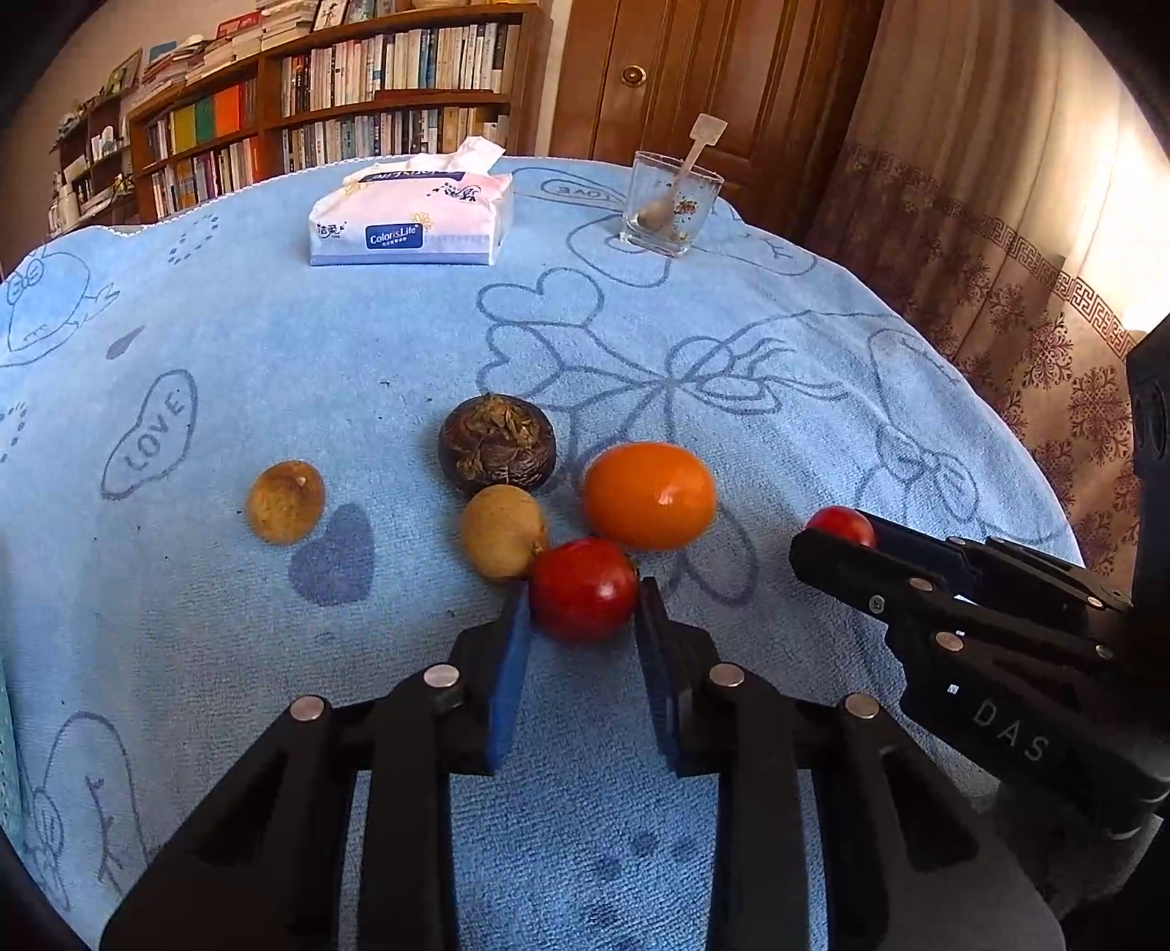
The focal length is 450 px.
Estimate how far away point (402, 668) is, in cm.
10.9
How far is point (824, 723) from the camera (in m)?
0.07
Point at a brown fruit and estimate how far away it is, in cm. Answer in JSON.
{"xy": [286, 500], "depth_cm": 11.5}
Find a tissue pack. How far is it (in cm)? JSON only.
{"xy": [387, 216], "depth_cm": 22.0}
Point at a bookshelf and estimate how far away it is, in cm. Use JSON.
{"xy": [521, 107], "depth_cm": 82.6}
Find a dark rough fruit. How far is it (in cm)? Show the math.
Location: (493, 440)
Edges: (438, 448), (554, 439)
Size in pixels = sqrt((554 - 438)^2 + (448 - 439)^2) = 116 px
Real size: about 3.8 cm
Distance from the camera = focal length * real size / size in pixels = 450 * 3.8 / 116 = 14.7 cm
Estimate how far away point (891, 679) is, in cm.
12.4
